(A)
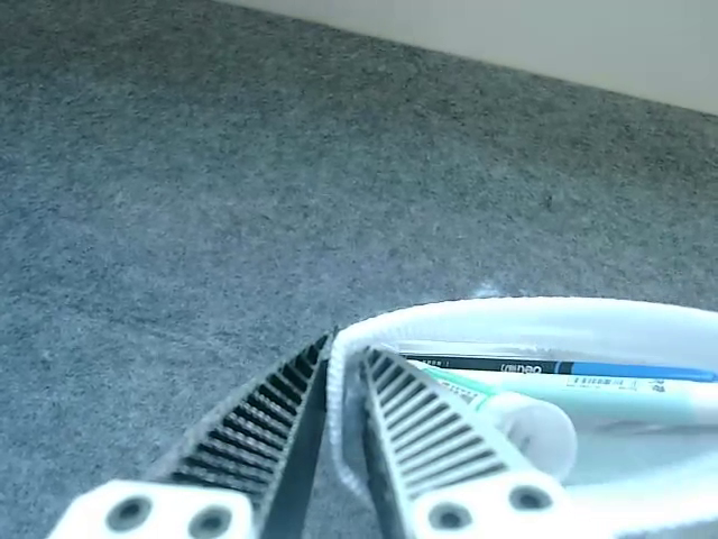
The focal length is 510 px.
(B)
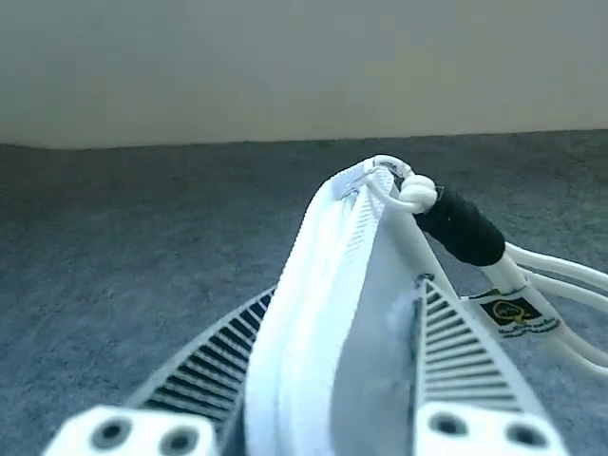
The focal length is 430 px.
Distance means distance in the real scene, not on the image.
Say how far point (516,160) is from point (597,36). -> The direct distance between point (516,160) and point (597,36) works out to 16.5 cm.
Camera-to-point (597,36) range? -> The distance from the camera to point (597,36) comes out to 45.7 cm.
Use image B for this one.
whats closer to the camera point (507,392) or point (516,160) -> Point (507,392) and point (516,160) differ in depth, and the closer of them is point (507,392).
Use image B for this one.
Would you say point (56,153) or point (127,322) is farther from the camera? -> Measured from the camera, the farther of point (56,153) and point (127,322) is point (56,153).
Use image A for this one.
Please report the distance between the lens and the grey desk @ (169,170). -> The grey desk @ (169,170) is at a depth of 31.0 cm.
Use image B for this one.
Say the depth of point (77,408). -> From the lens, point (77,408) is about 28.9 cm away.
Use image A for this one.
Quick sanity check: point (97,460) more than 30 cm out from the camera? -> no
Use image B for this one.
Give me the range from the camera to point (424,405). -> The camera sees point (424,405) at a depth of 8.0 cm.
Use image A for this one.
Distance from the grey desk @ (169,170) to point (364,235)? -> The distance separating point (364,235) and the grey desk @ (169,170) is roughly 12.5 cm.
